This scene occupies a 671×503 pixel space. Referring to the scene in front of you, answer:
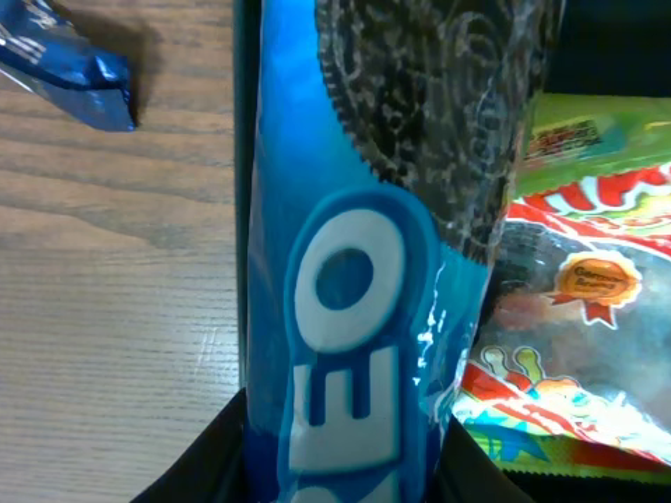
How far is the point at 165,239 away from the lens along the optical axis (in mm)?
186

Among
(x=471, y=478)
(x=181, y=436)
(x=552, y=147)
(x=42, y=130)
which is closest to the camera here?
(x=471, y=478)

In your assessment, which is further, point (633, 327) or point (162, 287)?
point (162, 287)

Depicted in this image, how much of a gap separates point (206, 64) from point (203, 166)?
1.51 inches

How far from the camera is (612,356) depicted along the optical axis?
144mm

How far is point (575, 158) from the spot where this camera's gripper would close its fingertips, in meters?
0.092

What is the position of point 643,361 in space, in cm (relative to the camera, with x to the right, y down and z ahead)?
(9.8, 3.5, 14.4)

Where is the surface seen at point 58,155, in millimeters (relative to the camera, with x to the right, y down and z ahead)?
(-112, -39, 182)

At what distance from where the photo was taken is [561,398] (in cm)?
14.2

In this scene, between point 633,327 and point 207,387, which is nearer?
point 633,327

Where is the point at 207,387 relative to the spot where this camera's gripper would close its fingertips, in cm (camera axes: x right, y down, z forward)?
(-5.5, 2.6, 10.3)

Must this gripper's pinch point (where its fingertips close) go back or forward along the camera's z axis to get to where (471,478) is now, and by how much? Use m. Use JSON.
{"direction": "back", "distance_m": 0.035}

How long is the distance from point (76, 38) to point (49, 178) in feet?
0.197

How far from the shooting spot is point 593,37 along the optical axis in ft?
0.514

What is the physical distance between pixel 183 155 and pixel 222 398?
0.105 meters

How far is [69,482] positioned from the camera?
0.701 feet

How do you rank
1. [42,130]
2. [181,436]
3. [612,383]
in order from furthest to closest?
1. [181,436]
2. [42,130]
3. [612,383]

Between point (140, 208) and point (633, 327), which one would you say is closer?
point (633, 327)

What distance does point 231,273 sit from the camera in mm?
187

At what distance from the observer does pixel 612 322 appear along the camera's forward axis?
5.70 inches

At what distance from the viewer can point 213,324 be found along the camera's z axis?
19.2 cm

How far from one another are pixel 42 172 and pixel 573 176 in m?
0.195

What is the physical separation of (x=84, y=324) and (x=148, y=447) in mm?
64

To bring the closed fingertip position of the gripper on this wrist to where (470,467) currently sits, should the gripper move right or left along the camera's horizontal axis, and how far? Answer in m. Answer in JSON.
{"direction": "right", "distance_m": 0.020}

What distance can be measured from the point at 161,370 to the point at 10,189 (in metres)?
0.099

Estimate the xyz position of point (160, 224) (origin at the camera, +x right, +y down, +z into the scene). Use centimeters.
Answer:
(-7.2, -1.1, 18.5)

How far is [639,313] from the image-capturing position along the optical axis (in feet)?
0.470
